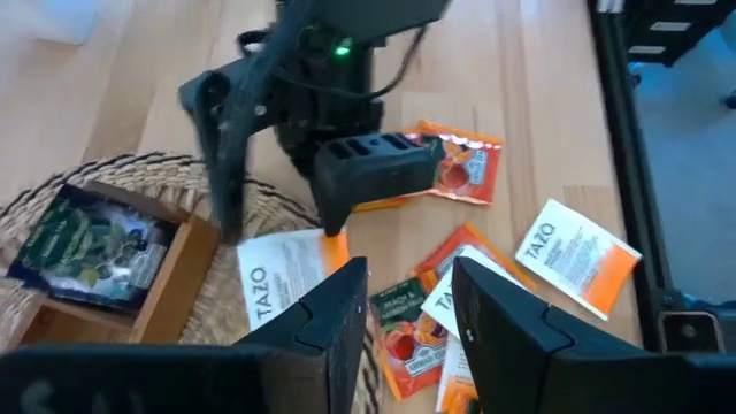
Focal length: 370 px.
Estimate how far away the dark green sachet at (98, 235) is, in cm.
23.9
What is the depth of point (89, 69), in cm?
35.8
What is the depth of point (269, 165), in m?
0.326
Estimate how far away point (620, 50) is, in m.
0.356
